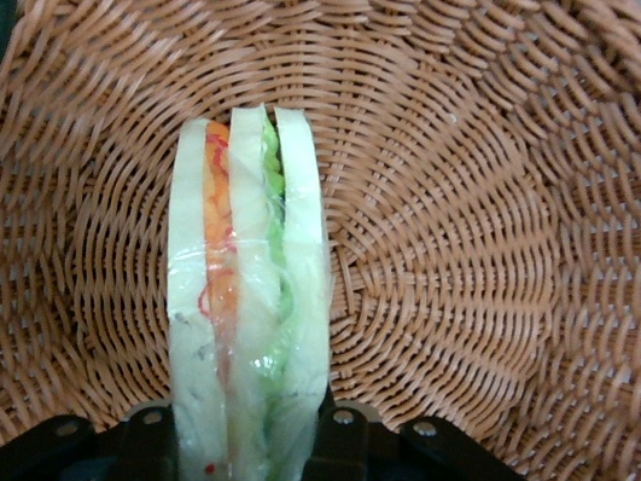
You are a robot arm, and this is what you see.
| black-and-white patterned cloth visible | No |
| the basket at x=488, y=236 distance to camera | 202 millimetres |
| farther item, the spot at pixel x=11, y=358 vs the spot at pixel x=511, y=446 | The spot at pixel x=511, y=446 |
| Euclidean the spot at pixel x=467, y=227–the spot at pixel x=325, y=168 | 66 millimetres |
